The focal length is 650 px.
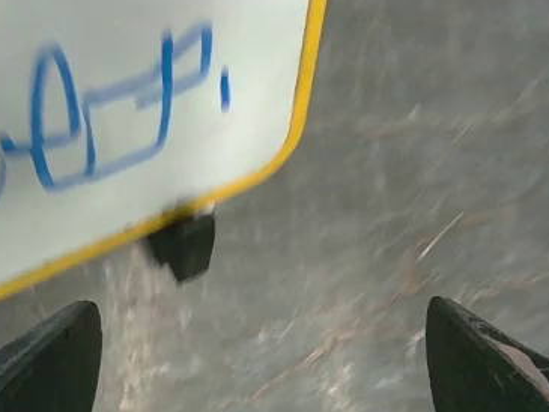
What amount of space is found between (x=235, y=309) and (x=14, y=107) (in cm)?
13.0

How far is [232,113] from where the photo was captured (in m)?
0.192

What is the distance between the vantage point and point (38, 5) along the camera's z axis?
135 mm

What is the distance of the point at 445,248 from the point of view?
11.78 inches

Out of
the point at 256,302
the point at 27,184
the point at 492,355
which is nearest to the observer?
the point at 492,355

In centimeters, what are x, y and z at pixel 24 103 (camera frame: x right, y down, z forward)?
(-5.7, -2.4, 15.0)

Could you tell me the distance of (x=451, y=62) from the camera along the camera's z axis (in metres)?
0.291

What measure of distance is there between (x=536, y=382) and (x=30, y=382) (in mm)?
78

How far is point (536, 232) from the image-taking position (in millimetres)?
325

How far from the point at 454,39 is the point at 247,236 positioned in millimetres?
130

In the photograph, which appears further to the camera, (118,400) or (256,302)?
(256,302)

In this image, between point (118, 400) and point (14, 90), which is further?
point (118, 400)

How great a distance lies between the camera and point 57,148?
16.5cm

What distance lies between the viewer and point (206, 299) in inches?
9.77

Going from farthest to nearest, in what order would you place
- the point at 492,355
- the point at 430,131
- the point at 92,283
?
the point at 430,131 > the point at 92,283 > the point at 492,355

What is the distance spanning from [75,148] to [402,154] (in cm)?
15.7

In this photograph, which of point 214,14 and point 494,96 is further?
point 494,96

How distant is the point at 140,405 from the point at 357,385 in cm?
9.7

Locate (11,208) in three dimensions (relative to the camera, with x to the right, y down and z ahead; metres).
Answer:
(-0.069, 0.001, 0.170)

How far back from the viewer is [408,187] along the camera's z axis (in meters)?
0.287

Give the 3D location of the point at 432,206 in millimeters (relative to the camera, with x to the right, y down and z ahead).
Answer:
(71, 1, 294)

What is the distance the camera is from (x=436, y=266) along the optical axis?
298 millimetres

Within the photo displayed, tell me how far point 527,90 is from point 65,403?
26.8 cm
